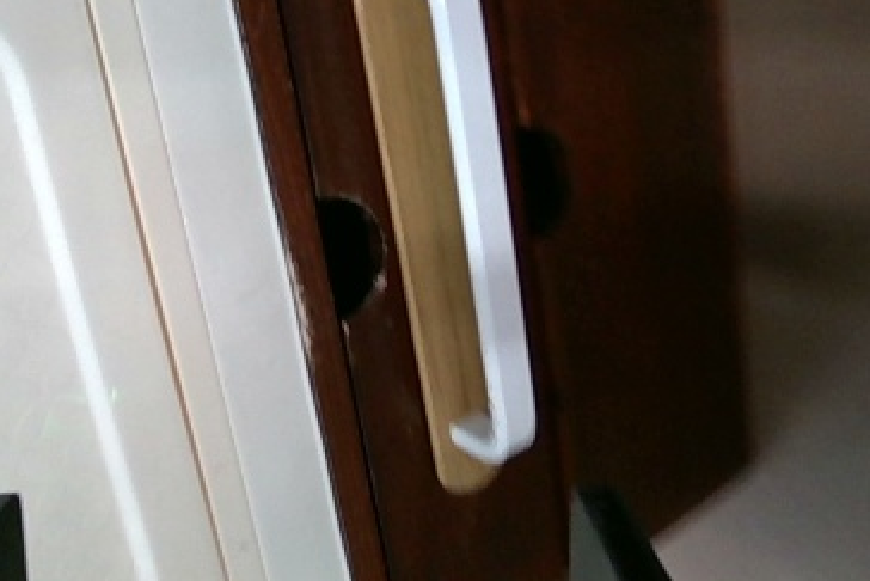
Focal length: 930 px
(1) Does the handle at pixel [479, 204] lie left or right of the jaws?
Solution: Should be right.
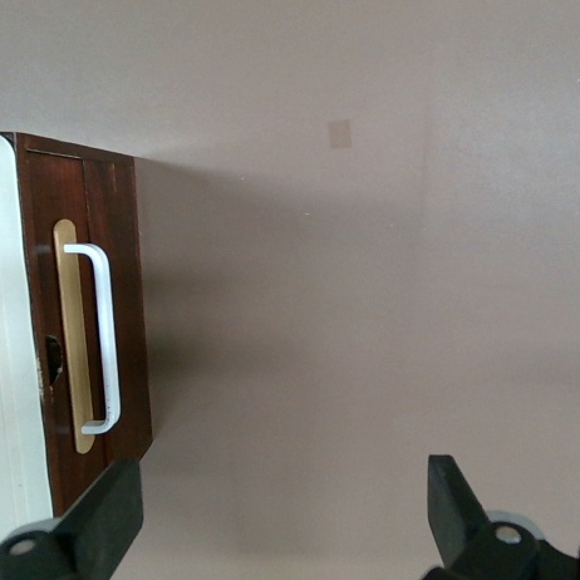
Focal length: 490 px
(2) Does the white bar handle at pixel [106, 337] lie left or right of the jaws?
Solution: Should be left.
